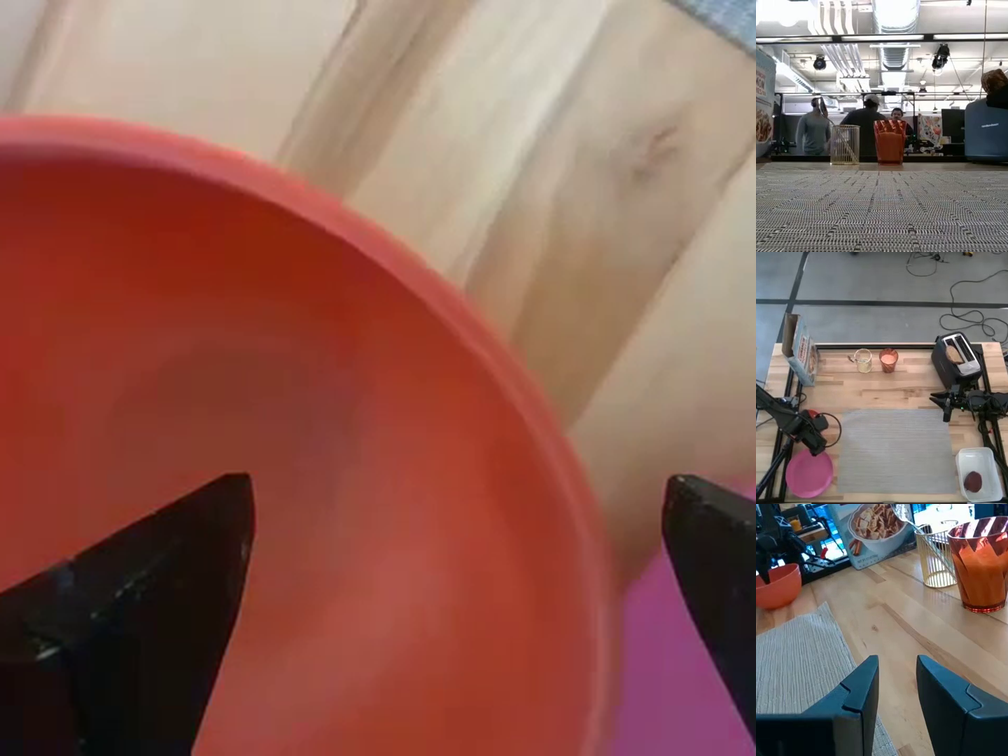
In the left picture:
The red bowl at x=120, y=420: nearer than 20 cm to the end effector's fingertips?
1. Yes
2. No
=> 1. Yes
